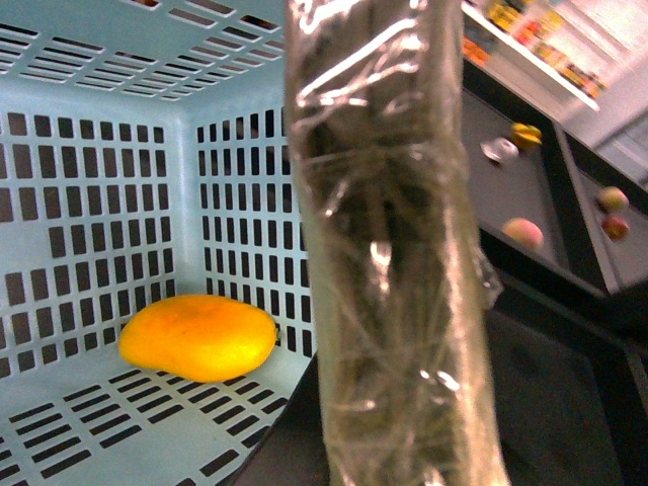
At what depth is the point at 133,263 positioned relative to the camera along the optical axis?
0.323 metres

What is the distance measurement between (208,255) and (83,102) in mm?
144

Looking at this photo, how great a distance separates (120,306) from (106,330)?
2.1 centimetres

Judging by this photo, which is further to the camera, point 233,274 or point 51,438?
point 233,274

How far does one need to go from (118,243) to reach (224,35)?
0.181 meters

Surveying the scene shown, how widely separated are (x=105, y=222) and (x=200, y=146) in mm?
94

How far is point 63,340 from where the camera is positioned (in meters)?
0.287

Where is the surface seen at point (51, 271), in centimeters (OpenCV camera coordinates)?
(-19.1, 1.6, 28.1)

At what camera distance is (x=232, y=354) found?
284 mm

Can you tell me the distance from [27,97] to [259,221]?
0.169 metres

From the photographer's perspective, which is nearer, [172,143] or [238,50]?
[238,50]

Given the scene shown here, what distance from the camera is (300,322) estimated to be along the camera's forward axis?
310mm

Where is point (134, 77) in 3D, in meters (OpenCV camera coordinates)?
(-0.121, -0.109, 0.256)

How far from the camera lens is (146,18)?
0.627 ft

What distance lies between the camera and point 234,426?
26.0 centimetres

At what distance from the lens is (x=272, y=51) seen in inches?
9.30

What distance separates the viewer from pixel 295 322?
0.313 meters

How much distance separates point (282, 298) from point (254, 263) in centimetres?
3.6

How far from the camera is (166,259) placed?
0.340m

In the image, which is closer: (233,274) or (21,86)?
(21,86)

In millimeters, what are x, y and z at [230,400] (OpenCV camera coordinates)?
(-65, 106, 281)
